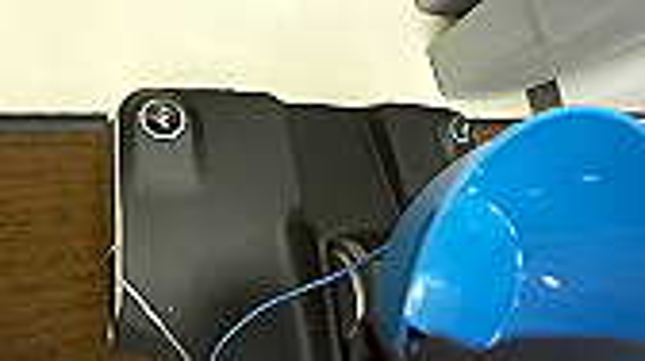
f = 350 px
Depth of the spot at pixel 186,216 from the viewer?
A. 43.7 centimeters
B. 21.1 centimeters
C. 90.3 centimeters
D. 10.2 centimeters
A
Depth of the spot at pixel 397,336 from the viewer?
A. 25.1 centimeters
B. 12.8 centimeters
B
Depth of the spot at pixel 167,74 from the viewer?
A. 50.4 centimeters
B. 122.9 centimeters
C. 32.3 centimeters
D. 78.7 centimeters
D
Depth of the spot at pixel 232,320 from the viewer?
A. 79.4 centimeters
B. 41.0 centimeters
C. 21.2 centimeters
B
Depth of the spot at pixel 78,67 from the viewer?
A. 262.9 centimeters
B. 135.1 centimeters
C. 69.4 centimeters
C
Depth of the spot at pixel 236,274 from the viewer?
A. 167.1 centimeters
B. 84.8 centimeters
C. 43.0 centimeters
C
